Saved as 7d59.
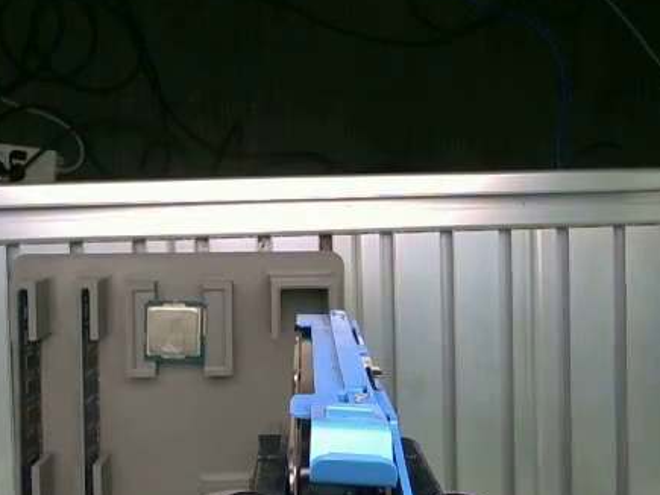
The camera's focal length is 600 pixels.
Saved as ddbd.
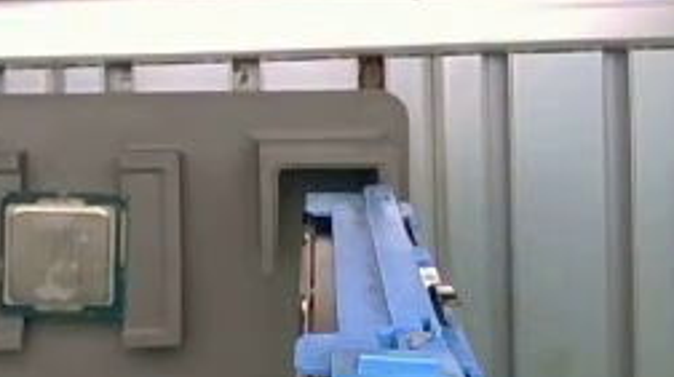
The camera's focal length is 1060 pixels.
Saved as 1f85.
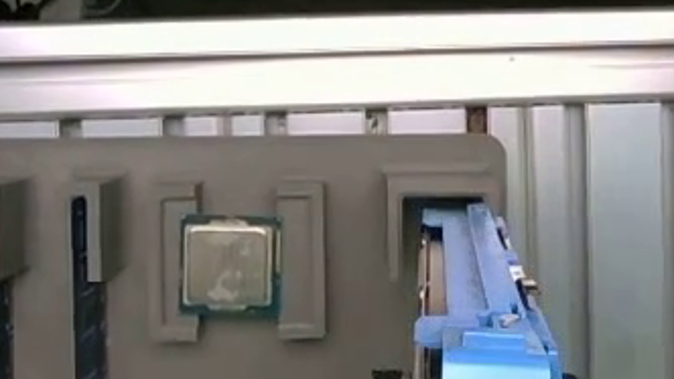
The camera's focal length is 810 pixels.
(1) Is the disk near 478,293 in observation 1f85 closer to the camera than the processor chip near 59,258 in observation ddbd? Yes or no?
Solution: yes
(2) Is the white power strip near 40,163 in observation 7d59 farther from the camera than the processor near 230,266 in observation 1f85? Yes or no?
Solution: yes
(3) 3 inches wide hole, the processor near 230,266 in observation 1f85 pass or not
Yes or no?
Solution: yes
